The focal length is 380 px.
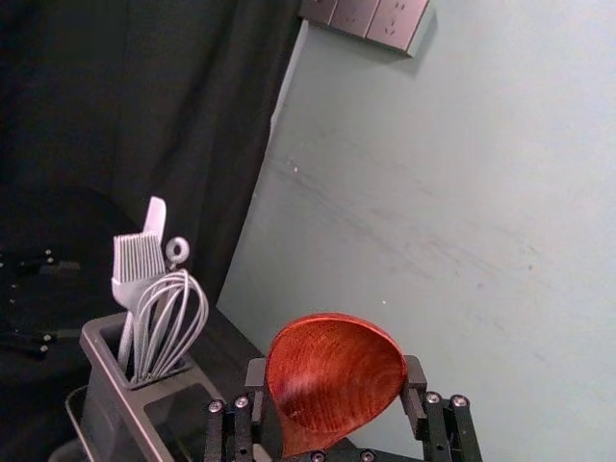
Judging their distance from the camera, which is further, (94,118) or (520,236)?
(94,118)

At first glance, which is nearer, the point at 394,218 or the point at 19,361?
the point at 19,361

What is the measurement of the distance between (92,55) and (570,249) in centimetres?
85.3

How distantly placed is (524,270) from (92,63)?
0.82 metres

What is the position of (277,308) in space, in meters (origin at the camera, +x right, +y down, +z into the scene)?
(-0.075, 0.192, 0.951)

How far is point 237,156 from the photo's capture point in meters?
0.89

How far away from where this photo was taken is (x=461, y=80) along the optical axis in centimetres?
64.4

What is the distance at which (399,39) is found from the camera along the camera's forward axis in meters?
0.67

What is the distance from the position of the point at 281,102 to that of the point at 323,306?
477 millimetres

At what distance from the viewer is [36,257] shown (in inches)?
14.94

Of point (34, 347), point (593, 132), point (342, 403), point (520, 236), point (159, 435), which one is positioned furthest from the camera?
point (520, 236)

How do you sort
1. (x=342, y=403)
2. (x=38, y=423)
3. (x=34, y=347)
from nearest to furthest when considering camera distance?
(x=342, y=403) < (x=34, y=347) < (x=38, y=423)

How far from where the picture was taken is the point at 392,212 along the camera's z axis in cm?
74.6

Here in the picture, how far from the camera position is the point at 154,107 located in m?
0.76

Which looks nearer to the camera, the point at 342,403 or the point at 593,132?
the point at 342,403

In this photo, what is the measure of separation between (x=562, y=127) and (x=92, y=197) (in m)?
0.85

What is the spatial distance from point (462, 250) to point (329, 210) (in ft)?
0.95

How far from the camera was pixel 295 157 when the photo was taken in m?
0.87

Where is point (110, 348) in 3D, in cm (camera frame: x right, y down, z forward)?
(-15.4, 9.1, 29.3)

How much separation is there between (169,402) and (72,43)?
0.65 m

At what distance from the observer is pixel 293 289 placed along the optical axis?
914 millimetres

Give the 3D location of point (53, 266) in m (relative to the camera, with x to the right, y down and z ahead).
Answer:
(-0.262, 0.035, 0.388)

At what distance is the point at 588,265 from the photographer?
1.861 feet
